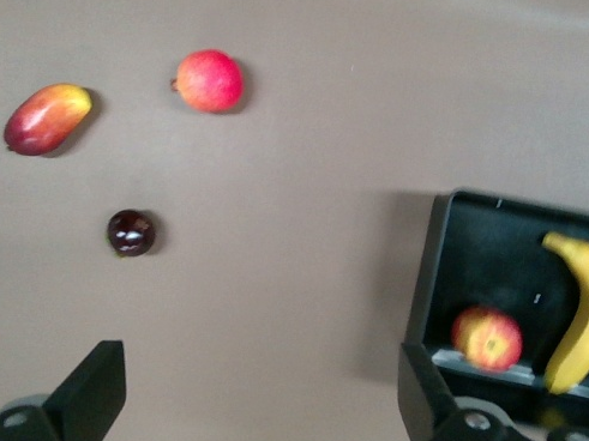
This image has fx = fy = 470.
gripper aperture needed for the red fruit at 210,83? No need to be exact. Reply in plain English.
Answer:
Maybe 77mm.
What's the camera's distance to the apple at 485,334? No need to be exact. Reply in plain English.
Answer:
Estimated at 529mm.
